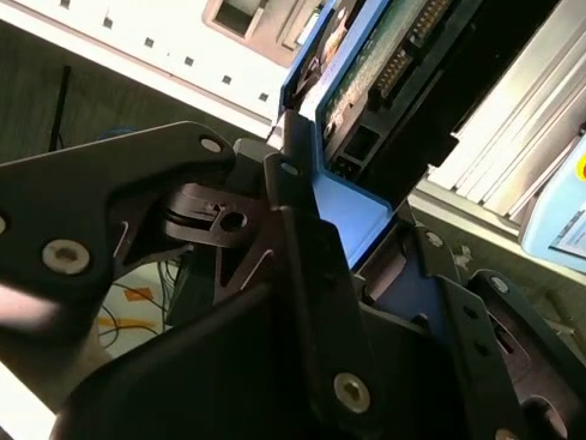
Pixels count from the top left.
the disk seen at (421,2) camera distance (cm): 11.1
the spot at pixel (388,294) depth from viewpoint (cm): 12.3
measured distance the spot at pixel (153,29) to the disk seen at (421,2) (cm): 38.3
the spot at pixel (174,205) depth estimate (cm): 10.4
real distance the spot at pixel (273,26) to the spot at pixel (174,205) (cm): 36.3
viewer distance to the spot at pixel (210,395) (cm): 6.4
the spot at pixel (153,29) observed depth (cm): 43.5
